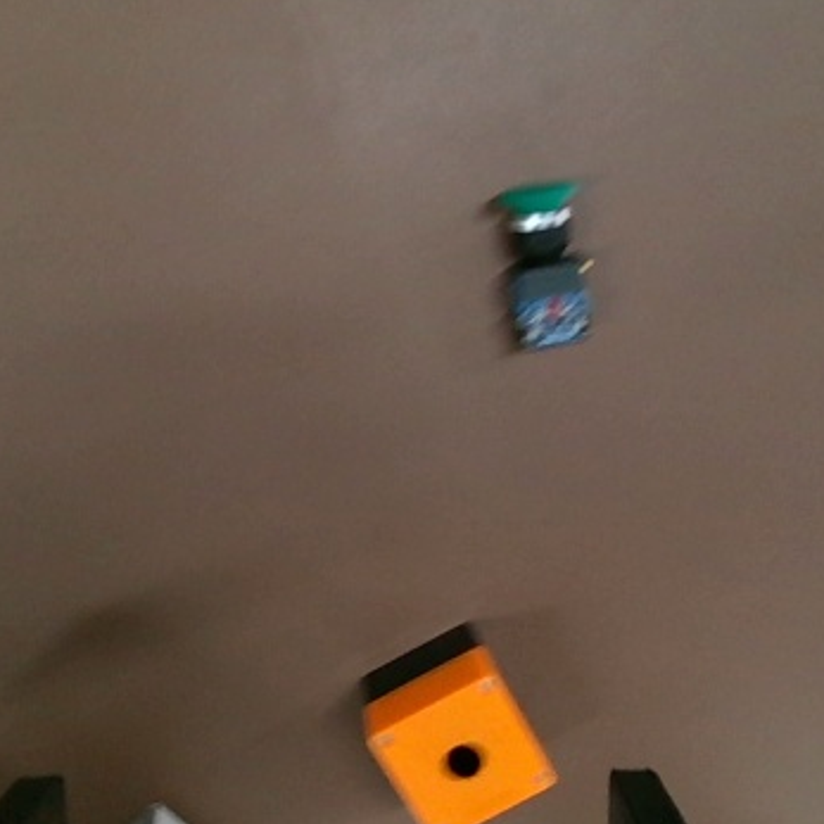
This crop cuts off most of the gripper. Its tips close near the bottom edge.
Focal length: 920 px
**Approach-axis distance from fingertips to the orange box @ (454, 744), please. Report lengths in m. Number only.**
0.300

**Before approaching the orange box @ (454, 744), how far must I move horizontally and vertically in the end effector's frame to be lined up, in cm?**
4.2 to the right, then 12.8 down

